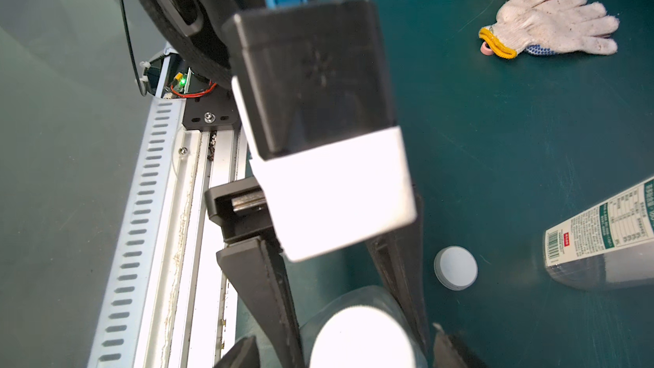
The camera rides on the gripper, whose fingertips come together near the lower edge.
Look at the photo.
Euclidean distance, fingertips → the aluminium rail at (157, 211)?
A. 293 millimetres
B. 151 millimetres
A
